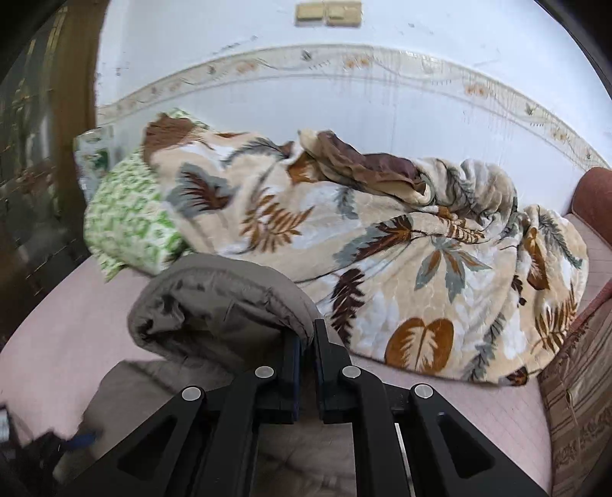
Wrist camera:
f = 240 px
How far away does the leaf-patterned blanket near (383, 245) sit from the point where this was shot (inches)? Round it. roughly 14 inches
What's the camera's distance to the spot at (326, 97) (inches)? Round it. roughly 19 inches
Could you check if the spot at (448, 89) is closer to the camera than 30 inches? True or false? true
